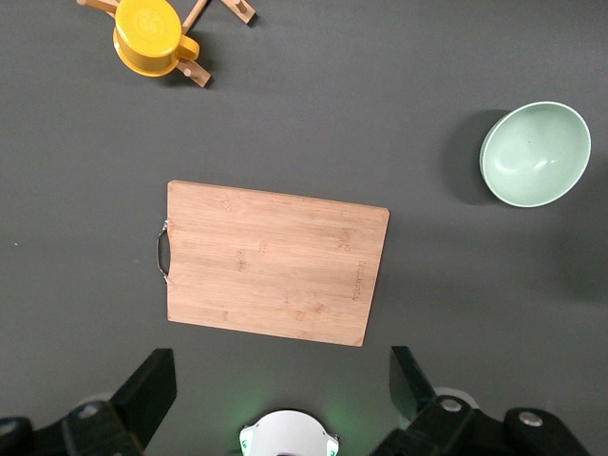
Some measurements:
Query: How far are the fingers' ends from the wooden cutting board seen at x=267, y=263? Roughly is fine. Write numbers in words.
Result: Forty-two centimetres.
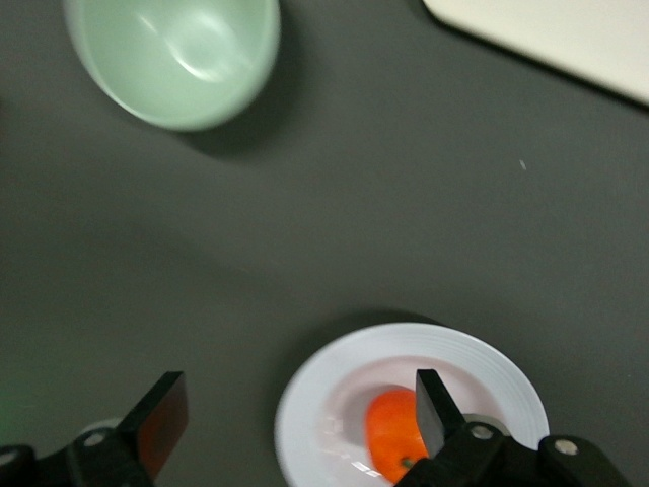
Query: How far are the fingers' ends from the orange seen at x=392, y=438? Roughly is fine. Write numbers in words.
Result: Eighteen centimetres.
